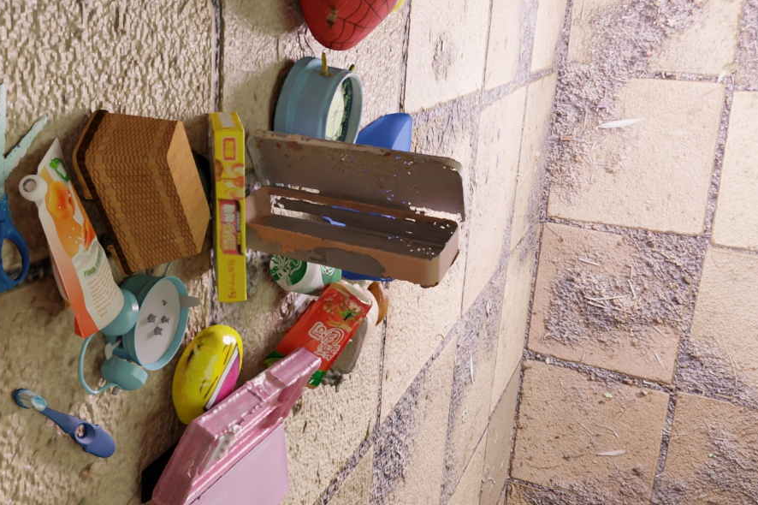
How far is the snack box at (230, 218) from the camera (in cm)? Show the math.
Opposite edges: (226, 112), (233, 302)
Actual span ≈ 16.5 cm
Apparent span = √((233 − 226)² + (302 − 112)²) = 190 px
Focal length ≈ 790 px
Distance = focal length × actual span / apparent span = 790 × 16.5 / 190 = 68.6 cm
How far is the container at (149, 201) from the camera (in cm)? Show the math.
Opposite edges: (100, 109), (149, 269)
Actual span ≈ 11.9 cm
Apparent span = √((149 − 100)² + (269 − 109)²) = 167 px
Distance = focal length × actual span / apparent span = 790 × 11.9 / 167 = 56.3 cm
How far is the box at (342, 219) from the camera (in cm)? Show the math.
Opposite edges: (245, 198), (459, 230)
Actual span ≈ 19.8 cm
Apparent span = √((459 − 245)² + (230 − 198)²) = 216 px
Distance = focal length × actual span / apparent span = 790 × 19.8 / 216 = 72.4 cm
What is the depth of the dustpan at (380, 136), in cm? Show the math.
Opposite edges: (386, 114), (368, 280)
Actual span ≈ 21.4 cm
Apparent span = √((386 − 368)² + (280 − 114)²) = 167 px
Distance = focal length × actual span / apparent span = 790 × 21.4 / 167 = 101.2 cm
